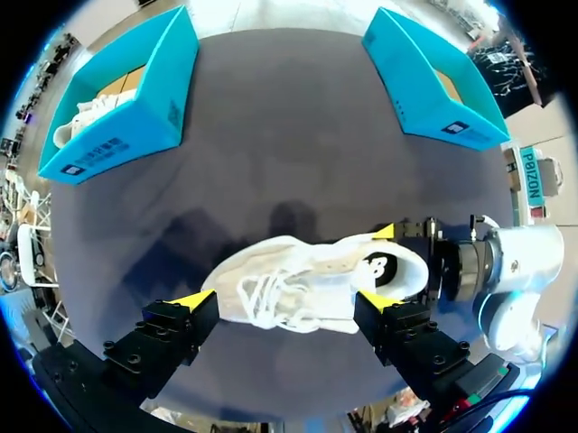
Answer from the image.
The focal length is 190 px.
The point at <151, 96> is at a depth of 15.4cm.
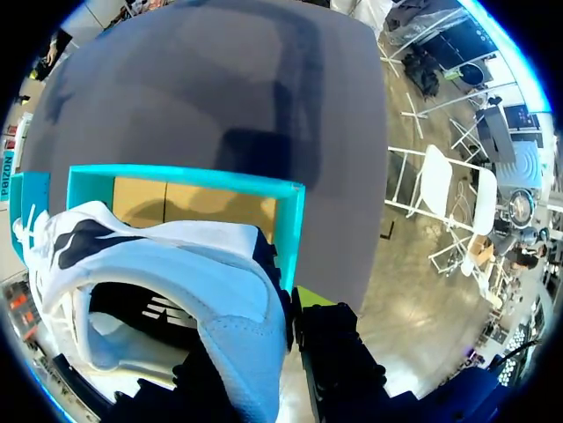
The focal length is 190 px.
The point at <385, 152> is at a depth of 36.2cm.
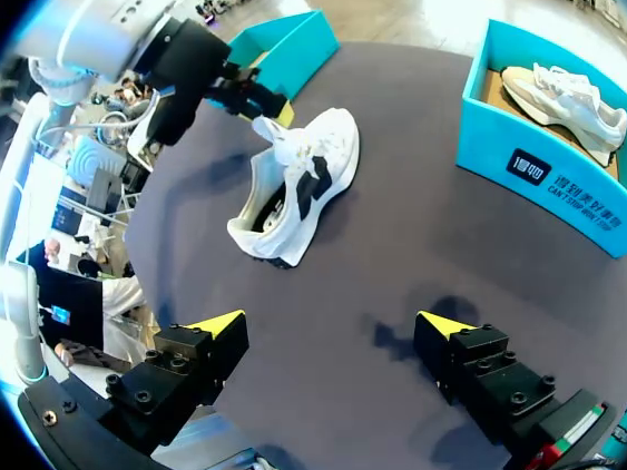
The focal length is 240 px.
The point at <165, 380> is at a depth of 5.1cm.
